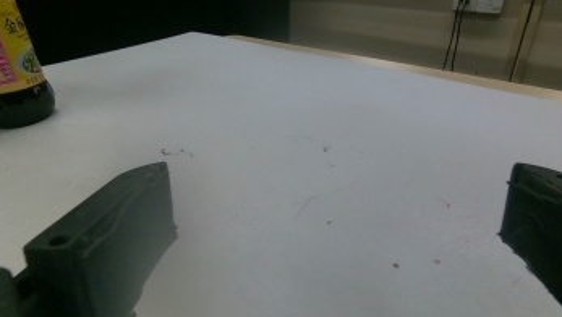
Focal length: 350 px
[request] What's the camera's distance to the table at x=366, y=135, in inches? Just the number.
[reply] 11.9
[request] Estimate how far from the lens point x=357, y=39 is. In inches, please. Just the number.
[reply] 63.4
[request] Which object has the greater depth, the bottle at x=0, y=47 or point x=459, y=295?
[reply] bottle at x=0, y=47
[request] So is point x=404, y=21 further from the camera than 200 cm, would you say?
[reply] Nope
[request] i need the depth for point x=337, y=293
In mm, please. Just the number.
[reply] 169
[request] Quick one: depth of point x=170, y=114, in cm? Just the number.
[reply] 36.1
